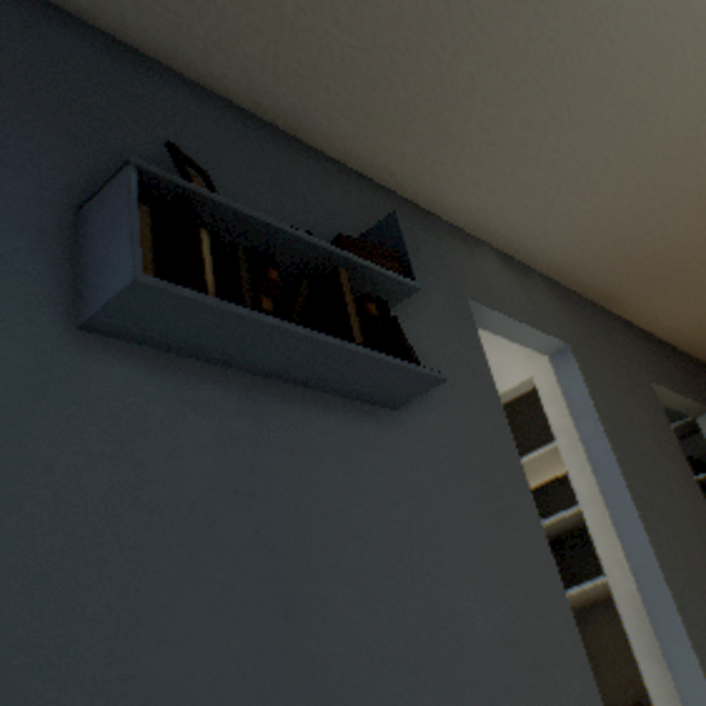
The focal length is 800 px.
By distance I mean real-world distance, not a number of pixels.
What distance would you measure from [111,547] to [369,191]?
1.73 metres

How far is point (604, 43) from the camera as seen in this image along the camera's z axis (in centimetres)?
254

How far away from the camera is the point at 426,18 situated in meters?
2.30

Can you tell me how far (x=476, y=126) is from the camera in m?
2.79

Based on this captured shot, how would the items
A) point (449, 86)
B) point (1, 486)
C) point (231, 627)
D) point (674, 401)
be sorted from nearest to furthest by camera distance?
point (1, 486) < point (231, 627) < point (449, 86) < point (674, 401)

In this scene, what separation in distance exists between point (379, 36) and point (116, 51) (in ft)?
2.53

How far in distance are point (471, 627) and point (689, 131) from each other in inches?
82.4

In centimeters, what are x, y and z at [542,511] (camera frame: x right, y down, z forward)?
(99, 79, 429)

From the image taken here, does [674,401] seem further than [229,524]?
Yes

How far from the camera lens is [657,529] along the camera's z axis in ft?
10.9

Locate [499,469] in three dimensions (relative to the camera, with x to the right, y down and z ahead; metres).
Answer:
(0.47, 0.35, 2.62)

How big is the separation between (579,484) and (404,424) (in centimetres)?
153

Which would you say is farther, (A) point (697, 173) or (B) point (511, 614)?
(A) point (697, 173)

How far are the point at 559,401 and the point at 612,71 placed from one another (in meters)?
1.59

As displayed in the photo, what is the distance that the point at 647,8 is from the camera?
243cm

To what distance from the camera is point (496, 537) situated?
243 centimetres

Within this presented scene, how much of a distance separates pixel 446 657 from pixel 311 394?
0.69 meters

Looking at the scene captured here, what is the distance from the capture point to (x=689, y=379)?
483 cm

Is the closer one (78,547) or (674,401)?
(78,547)

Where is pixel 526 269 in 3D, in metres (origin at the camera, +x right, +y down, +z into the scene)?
(0.82, -0.41, 3.69)

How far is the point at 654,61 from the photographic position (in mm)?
2660

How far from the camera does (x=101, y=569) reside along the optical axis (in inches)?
57.5

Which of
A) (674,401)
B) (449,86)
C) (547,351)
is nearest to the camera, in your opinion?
(449,86)
